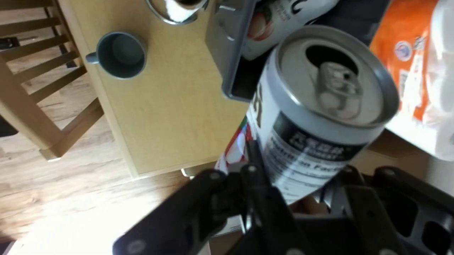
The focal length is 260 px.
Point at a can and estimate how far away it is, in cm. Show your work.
Pixel: (301, 156)
Endpoints: (260, 150), (371, 52)
Size in the image = sqrt((371 - 260)^2 + (150 - 52)^2) = 148 px
Actual size: about 6.7 cm
Depth = focal length * actual size / size in the image = 260 * 6.7 / 148 = 11.8 cm
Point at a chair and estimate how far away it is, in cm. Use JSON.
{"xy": [29, 107], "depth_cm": 50.6}
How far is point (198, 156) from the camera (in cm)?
73.0
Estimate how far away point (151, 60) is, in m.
0.592
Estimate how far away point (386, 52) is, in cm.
45.3
